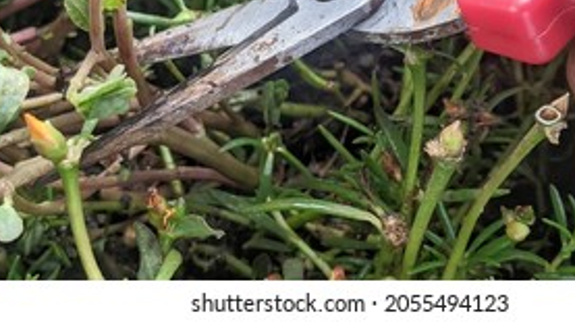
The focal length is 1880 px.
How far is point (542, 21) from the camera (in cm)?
39.8
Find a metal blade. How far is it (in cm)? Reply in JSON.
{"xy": [299, 23], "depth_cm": 40.9}
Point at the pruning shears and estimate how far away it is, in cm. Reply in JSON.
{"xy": [405, 7], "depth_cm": 41.4}
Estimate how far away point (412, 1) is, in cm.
41.5
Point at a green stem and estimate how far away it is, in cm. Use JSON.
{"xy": [414, 127], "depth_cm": 42.8}
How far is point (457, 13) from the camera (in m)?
0.40
